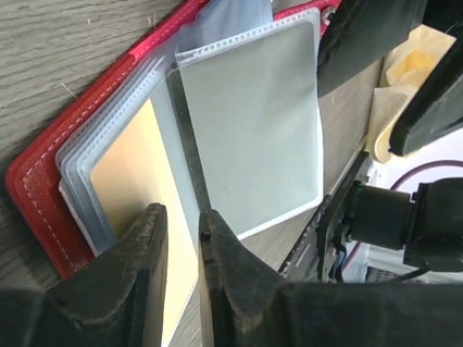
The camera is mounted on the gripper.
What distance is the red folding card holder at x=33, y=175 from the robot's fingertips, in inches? 2.1
